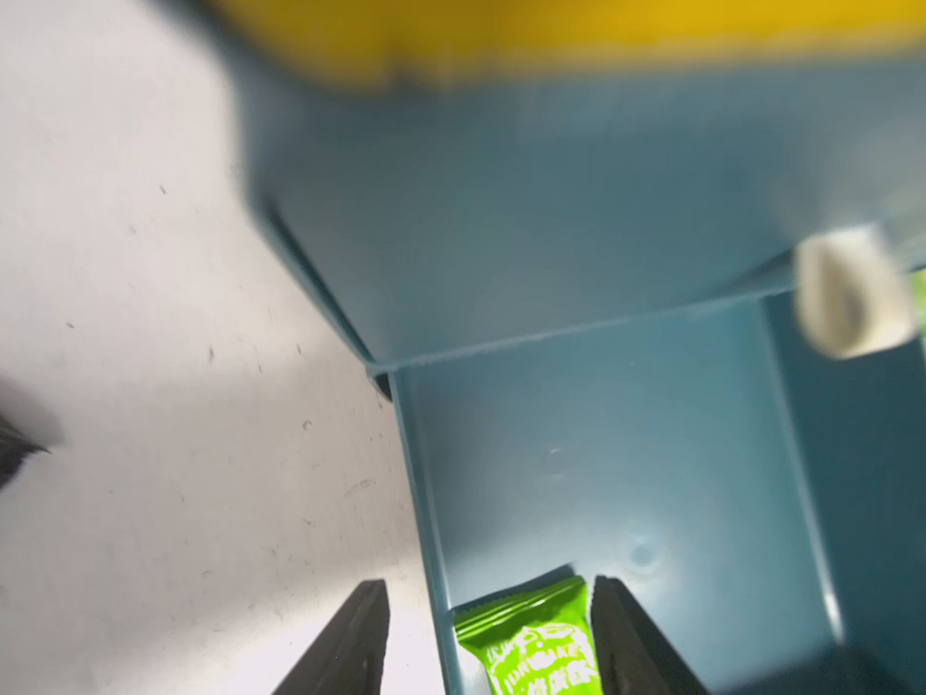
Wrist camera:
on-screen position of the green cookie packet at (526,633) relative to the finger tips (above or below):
Below.
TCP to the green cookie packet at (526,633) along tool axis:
3.0 centimetres.
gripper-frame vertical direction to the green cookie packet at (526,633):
Down.
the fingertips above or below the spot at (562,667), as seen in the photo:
Above.
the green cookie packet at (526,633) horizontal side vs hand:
Right.
